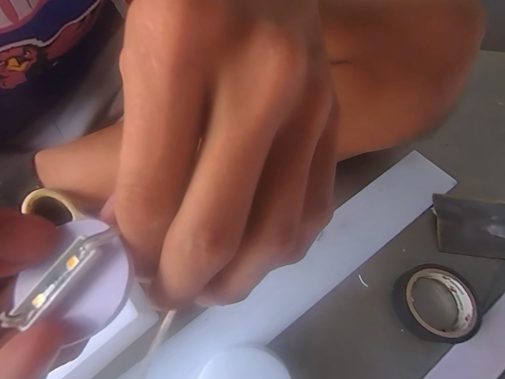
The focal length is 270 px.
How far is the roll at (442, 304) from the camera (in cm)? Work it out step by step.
Edge pixels: (393, 306), (478, 306)
Physical size ≈ 6.5 cm
Apparent size = 478 − 393 = 85 px
Distance = focal length × physical size ÷ apparent size = 270 × 6.5 ÷ 85 = 20.6 cm
